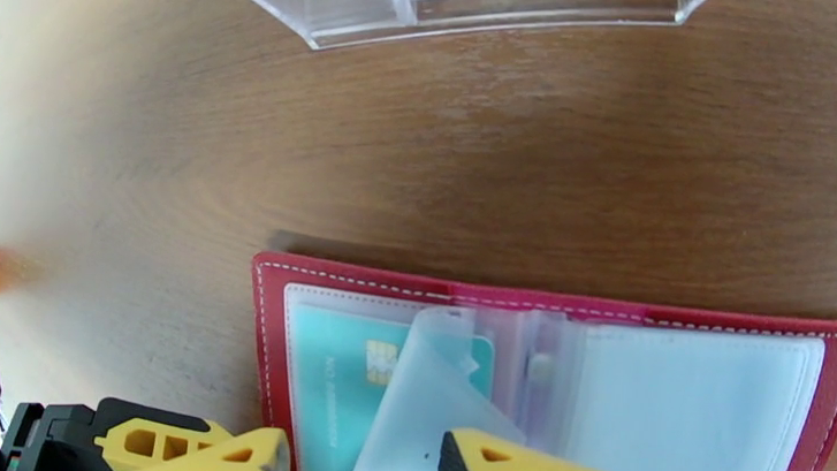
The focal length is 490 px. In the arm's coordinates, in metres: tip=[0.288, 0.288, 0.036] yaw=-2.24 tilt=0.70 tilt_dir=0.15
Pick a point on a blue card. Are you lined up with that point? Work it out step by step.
Blue card: pixel (343, 354)
Going straight down, the gripper lands at: (430, 405)
Offset right in the picture: about -0.026 m
Offset up in the picture: about 0.007 m
Picture right, in the arm's axes = (cos(yaw), sin(yaw)) = (cos(-2.24), sin(-2.24)) = (-0.620, -0.784)
Picture up, in the arm's axes = (-sin(yaw), cos(yaw)) = (0.784, -0.620)
Move = offset right * picture right + offset up * picture up = -0.026 * (-0.620, -0.784) + 0.007 * (0.784, -0.620) = (0.022, 0.016) m
Goal = tip + move = (0.288, 0.288) + (0.022, 0.016) = (0.310, 0.304) m
Distance to move = sqrt(0.022^2 + 0.016^2) = 0.027 m
Lined up (within 0.02 m)? 0.027 >= 0.02, so no
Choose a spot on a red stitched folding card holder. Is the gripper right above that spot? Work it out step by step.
Red stitched folding card holder: pixel (714, 410)
Going straight down, the gripper lands at: (430, 405)
Offset right in the picture: about 0.066 m
Offset up in the picture: about 0.002 m
Picture right, in the arm's axes = (cos(yaw), sin(yaw)) = (cos(-2.24), sin(-2.24)) = (-0.620, -0.784)
Picture up, in the arm's axes = (-sin(yaw), cos(yaw)) = (0.784, -0.620)
Move = offset right * picture right + offset up * picture up = 0.066 * (-0.620, -0.784) + 0.002 * (0.784, -0.620) = (-0.039, -0.053) m
Goal = tip + move = (0.288, 0.288) + (-0.039, -0.053) = (0.249, 0.235) m
Distance to move = sqrt((-0.039)^2 + (-0.053)^2) = 0.066 m
Lined up (within 0.02 m)? 0.066 >= 0.02, so no
